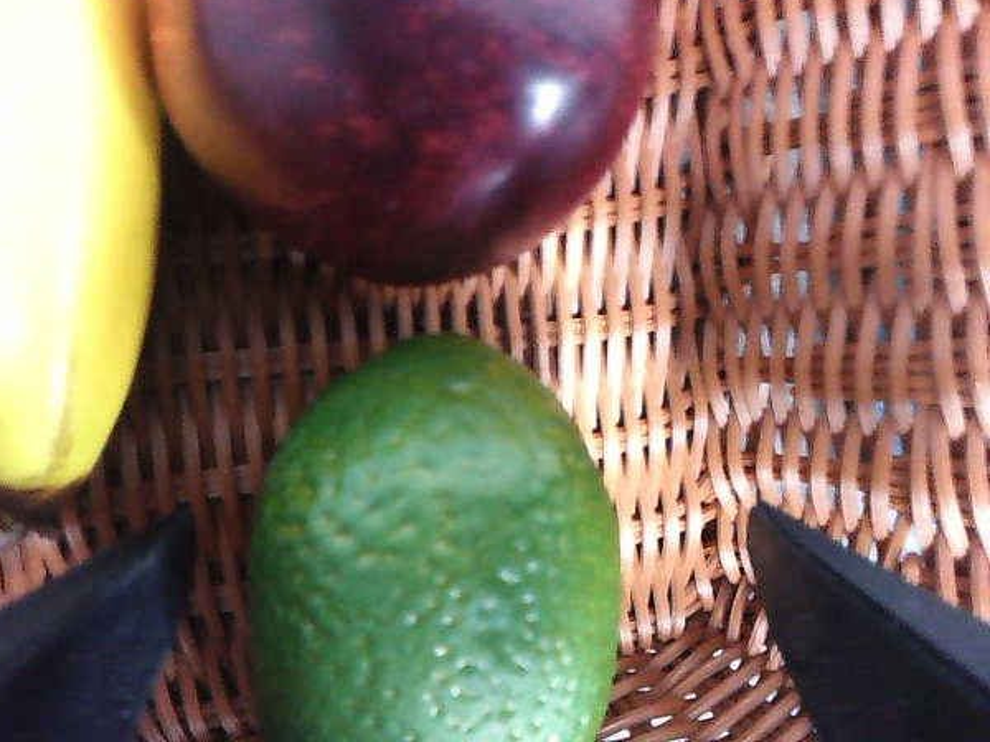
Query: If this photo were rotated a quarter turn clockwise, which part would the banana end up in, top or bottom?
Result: top
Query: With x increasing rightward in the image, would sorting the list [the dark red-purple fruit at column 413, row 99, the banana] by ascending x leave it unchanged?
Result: no
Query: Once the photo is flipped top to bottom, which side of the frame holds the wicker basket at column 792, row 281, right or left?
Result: right
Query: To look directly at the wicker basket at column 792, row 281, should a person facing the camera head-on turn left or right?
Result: left
